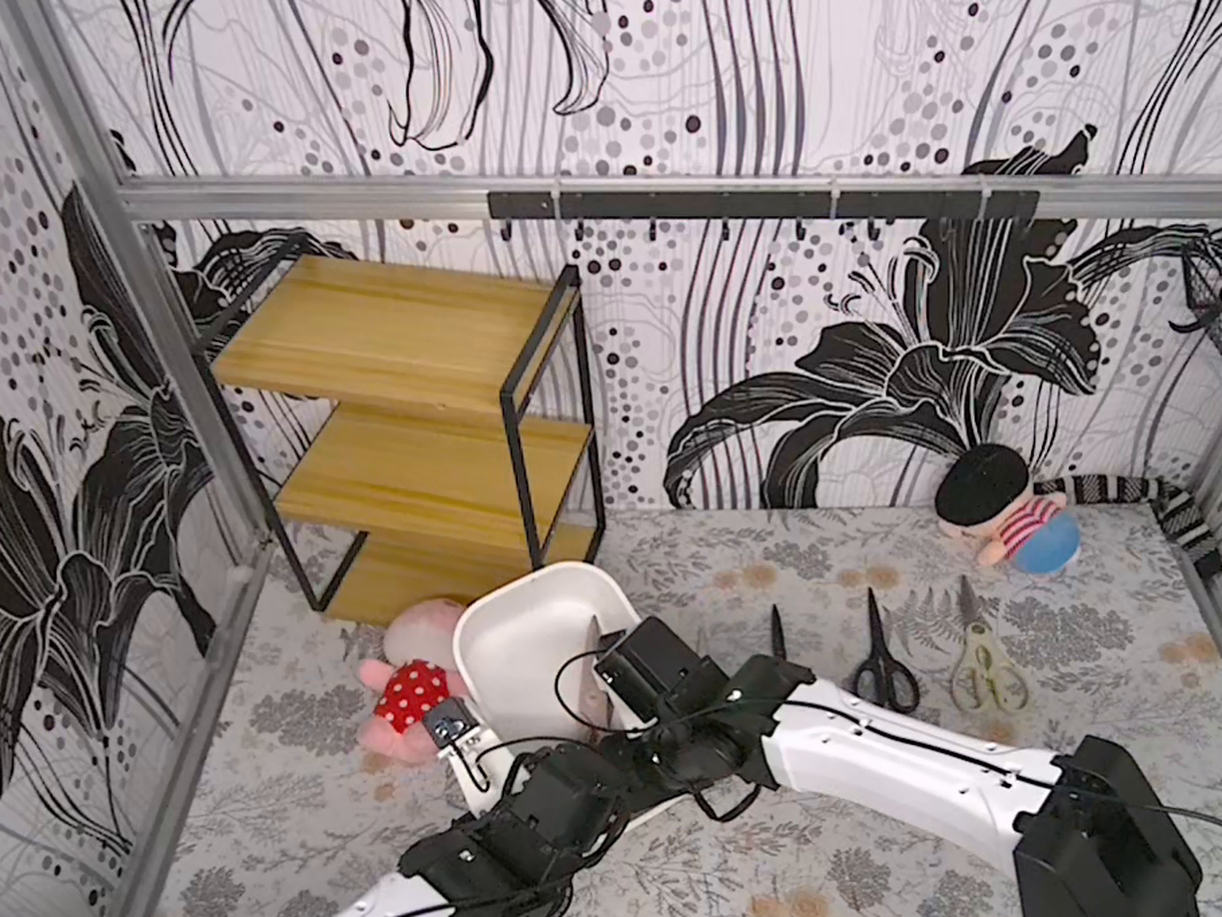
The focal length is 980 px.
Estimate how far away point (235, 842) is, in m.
0.96
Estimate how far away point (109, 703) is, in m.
0.96
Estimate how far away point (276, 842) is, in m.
0.96
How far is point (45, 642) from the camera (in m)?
0.87
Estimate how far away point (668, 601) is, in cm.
115.8
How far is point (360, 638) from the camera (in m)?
1.12
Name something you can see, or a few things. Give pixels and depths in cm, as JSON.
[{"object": "beige handled scissors", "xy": [979, 678], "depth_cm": 106.7}, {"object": "wooden three tier shelf", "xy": [402, 437], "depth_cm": 106.8}]
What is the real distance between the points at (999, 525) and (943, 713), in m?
0.26
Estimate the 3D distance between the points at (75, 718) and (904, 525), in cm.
92.8
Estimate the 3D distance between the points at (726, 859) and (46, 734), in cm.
62.4
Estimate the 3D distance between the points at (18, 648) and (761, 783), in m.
0.65
